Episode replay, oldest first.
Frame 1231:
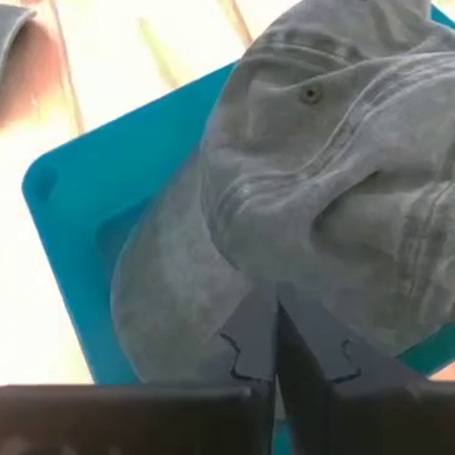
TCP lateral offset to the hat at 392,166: 39 millimetres right
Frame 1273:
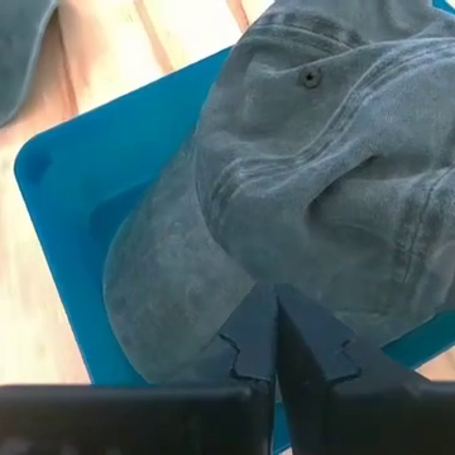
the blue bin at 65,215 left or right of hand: left
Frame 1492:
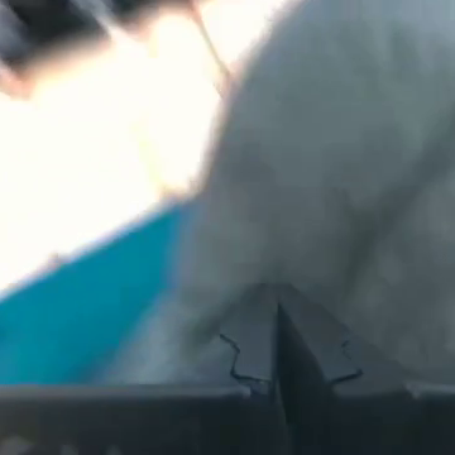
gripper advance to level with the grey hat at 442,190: 20 millimetres
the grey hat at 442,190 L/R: right
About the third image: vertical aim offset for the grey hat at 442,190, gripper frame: 25 millimetres up
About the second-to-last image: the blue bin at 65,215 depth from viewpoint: 234 millimetres
